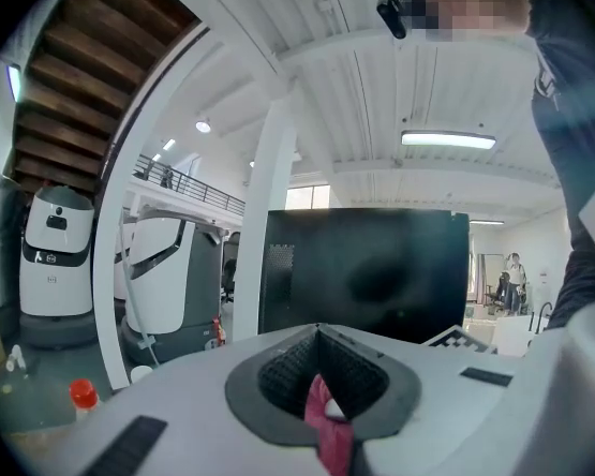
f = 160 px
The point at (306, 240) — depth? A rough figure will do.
1 ft
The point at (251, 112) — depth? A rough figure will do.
14 ft
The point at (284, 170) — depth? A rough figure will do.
4 ft
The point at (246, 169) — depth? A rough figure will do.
25 ft
